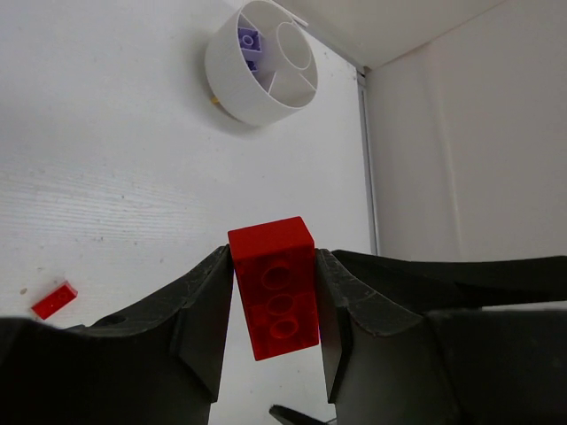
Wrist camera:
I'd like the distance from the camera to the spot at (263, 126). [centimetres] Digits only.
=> 52
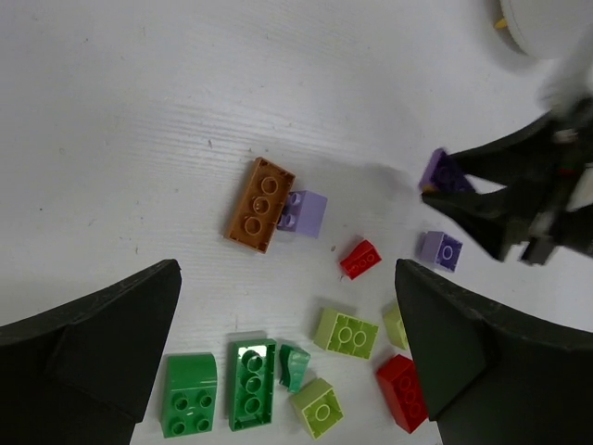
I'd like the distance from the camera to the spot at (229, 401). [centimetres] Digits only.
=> 27
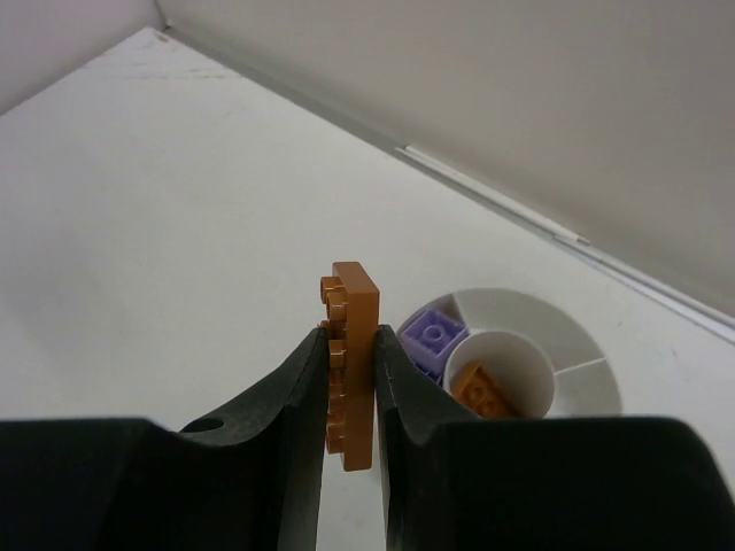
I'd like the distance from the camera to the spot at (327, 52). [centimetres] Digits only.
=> 52
